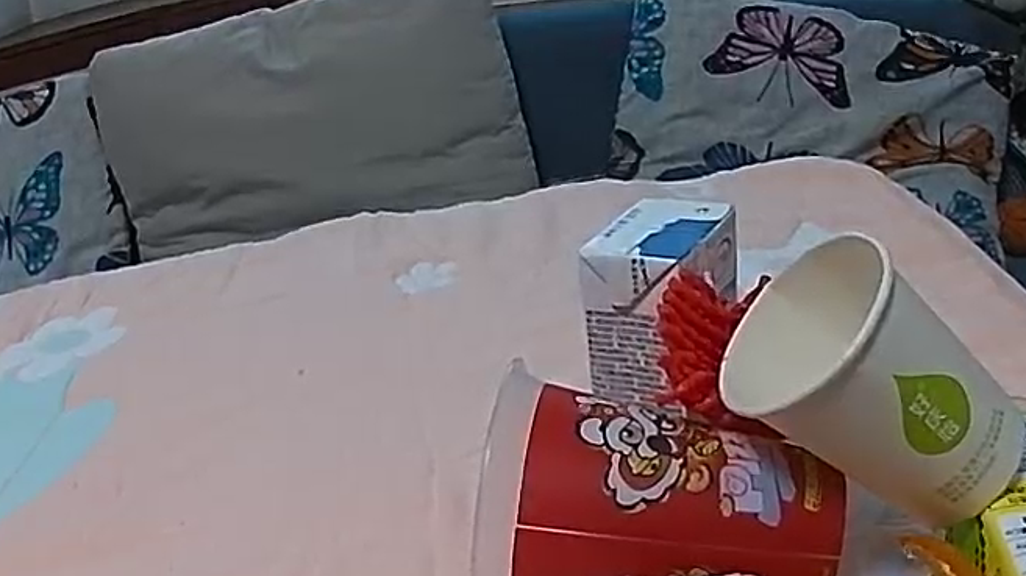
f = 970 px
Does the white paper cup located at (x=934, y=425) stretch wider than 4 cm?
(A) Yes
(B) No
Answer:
A
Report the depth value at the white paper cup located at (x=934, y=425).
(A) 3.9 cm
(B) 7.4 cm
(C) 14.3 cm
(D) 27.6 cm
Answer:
D
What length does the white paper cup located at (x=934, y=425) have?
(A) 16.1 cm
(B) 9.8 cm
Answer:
B
